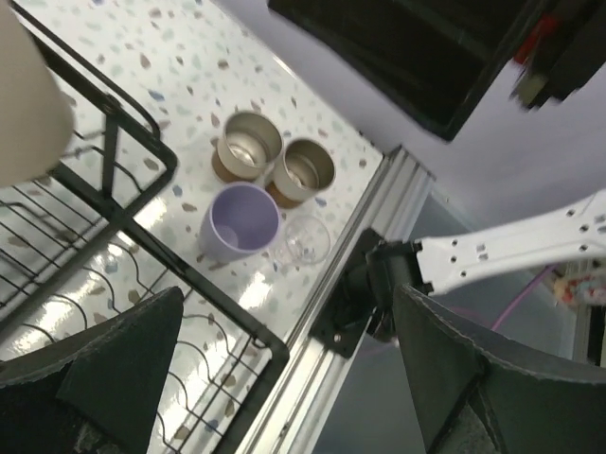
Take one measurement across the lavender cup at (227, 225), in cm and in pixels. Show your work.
True span ≈ 9.6 cm
Endpoints: (199, 240), (275, 203)
Apparent span = √((275 − 199)² + (240 − 203)²) = 85 px
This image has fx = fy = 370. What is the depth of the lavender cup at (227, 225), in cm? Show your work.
Distance from the camera = focal length × true span / apparent span = 370 × 9.6 / 85 = 41.8 cm
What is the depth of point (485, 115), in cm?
57.2
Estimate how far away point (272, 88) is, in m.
0.59
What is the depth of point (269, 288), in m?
0.49
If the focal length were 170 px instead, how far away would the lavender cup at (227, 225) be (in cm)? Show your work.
Distance from the camera = focal length × true span / apparent span = 170 × 9.6 / 85 = 19.2 cm
